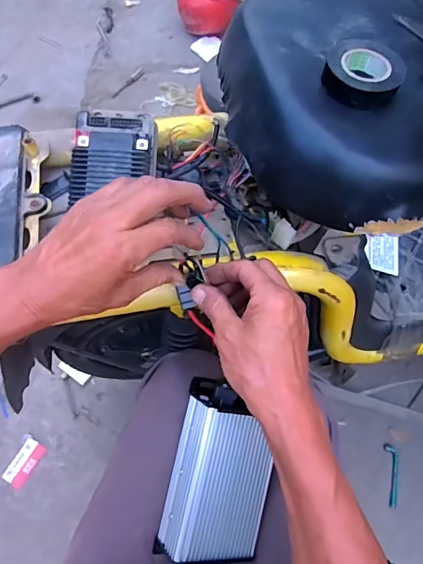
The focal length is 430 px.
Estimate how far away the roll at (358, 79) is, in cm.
34.0
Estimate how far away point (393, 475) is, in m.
0.86
